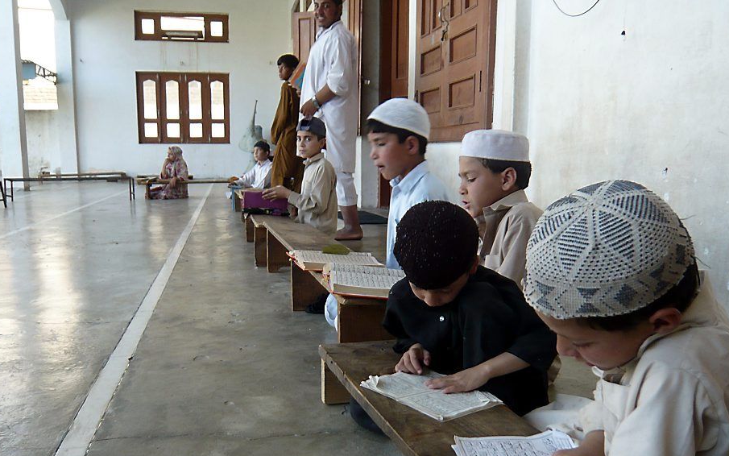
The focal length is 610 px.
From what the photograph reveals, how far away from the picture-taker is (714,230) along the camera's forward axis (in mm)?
2152

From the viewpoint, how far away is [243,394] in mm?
2094

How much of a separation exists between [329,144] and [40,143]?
1343 centimetres

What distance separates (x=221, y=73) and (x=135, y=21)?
7.84 ft

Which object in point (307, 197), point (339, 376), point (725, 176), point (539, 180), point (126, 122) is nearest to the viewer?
point (339, 376)

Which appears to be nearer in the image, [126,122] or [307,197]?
[307,197]

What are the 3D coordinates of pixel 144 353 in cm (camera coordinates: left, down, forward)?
(90, 51, 250)

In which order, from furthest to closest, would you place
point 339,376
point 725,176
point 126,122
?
point 126,122 → point 725,176 → point 339,376

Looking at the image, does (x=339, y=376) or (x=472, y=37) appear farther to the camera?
(x=472, y=37)

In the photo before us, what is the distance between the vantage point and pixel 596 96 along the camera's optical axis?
2.81 meters

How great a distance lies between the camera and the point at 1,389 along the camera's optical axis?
84.5 inches

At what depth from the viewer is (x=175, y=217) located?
732cm

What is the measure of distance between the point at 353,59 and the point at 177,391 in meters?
3.22

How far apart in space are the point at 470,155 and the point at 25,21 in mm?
17268

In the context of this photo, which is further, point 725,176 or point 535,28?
point 535,28

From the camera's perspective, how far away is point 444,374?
1.60 metres

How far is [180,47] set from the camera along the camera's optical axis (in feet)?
50.3

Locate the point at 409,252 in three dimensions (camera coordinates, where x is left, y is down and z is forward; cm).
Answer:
(-11, 6, 144)

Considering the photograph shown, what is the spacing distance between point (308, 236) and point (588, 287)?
2592 mm

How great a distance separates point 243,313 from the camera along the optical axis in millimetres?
3102

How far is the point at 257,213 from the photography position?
4.50 m

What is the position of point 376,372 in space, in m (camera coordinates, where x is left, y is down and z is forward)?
(-0.03, 0.37, 1.57)

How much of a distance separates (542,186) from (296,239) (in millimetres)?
1348
